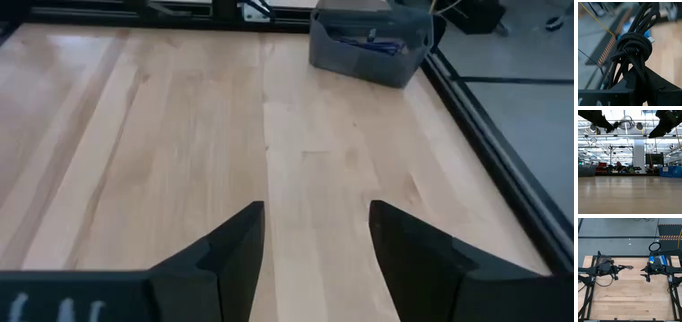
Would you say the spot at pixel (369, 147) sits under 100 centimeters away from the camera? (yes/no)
Yes.

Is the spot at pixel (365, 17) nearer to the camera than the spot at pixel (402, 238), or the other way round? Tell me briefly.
The nearer one is the spot at pixel (402, 238).

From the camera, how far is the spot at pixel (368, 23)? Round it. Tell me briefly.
That's 48 centimeters.

